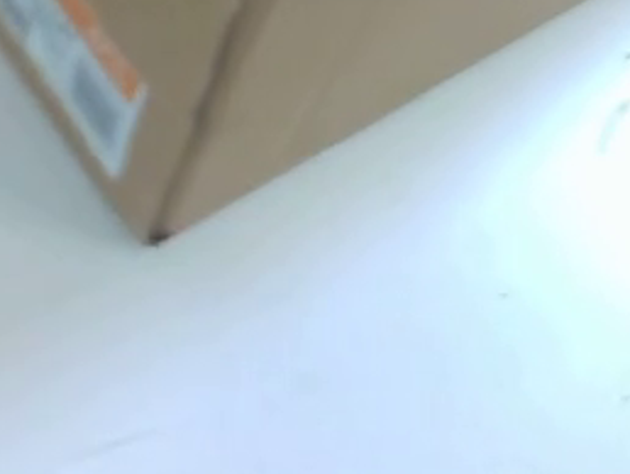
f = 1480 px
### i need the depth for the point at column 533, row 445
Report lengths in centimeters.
39.0

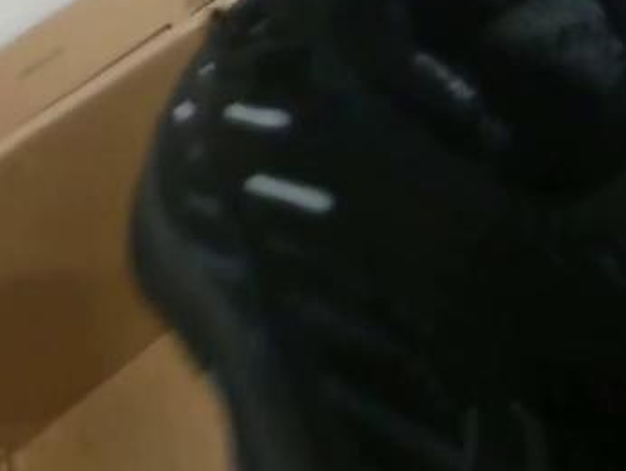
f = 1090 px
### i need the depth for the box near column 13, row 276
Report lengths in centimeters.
43.8

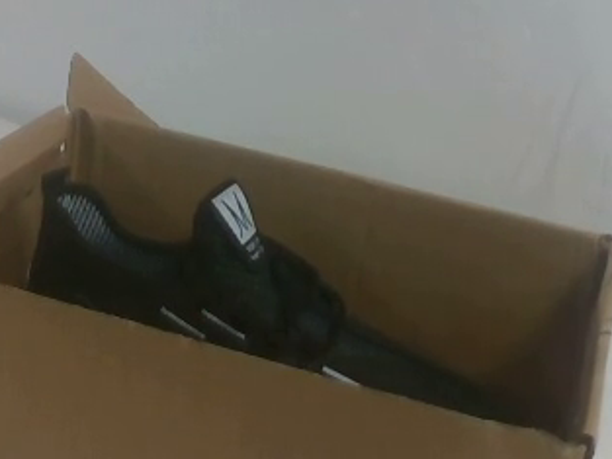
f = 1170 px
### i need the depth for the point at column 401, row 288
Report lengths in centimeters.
66.1

